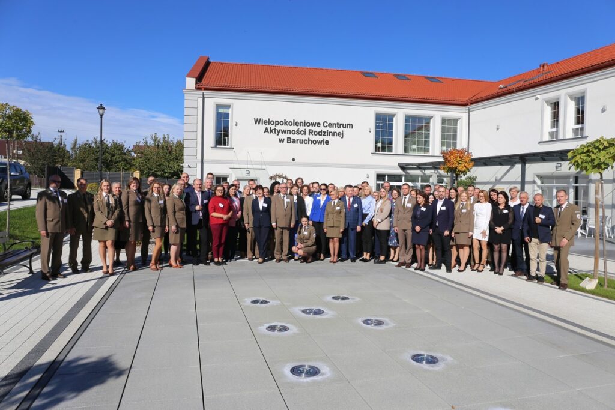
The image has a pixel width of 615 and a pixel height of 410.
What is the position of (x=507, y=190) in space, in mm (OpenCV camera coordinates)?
(8713, -627, 19781)

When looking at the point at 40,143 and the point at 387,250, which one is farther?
the point at 40,143

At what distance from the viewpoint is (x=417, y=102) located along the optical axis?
77.7 ft

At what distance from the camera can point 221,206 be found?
10.3 meters

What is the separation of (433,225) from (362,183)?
102 inches

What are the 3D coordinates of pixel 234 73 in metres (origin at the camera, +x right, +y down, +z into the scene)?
(-3.96, -7.14, 24.67)

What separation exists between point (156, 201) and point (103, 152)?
41.1 m

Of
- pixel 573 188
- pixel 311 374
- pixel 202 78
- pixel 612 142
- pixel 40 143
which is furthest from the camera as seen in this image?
pixel 40 143

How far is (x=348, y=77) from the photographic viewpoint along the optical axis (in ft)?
85.6

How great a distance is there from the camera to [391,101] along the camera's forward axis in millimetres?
23344

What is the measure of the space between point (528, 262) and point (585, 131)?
10.9 metres

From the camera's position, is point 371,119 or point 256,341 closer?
point 256,341

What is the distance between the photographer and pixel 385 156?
919 inches

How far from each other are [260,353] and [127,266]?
5.98 meters

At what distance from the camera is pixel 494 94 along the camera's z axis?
74.1 feet

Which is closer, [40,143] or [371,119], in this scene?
[371,119]

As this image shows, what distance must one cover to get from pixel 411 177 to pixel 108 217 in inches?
691

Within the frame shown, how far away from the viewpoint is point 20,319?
6051 millimetres

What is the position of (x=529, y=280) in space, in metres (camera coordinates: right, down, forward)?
(4.63, 1.58, 9.49)

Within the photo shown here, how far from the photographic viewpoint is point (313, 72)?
26.6 meters

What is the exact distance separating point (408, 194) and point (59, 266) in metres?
7.60

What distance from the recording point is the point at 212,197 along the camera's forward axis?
1068 centimetres

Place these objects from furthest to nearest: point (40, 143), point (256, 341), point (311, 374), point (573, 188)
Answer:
1. point (40, 143)
2. point (573, 188)
3. point (256, 341)
4. point (311, 374)
